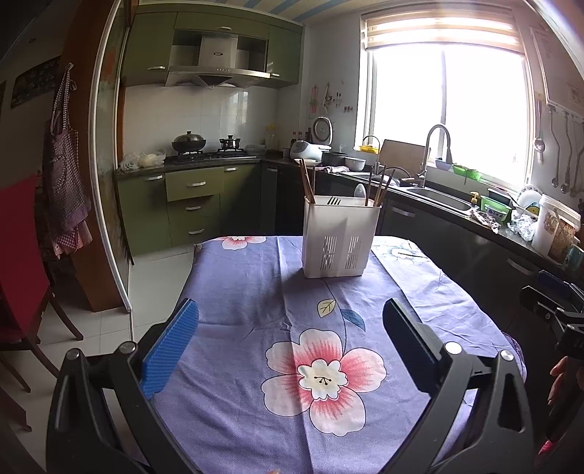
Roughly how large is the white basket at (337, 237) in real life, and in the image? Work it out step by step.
Real size ≈ 16.5 cm
Opposite edges: (338, 276), (343, 197)
Apparent size = sqrt((343 - 338)^2 + (276 - 197)^2) = 79 px
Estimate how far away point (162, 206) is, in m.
1.59
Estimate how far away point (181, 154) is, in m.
1.83
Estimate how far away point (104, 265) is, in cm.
98.1
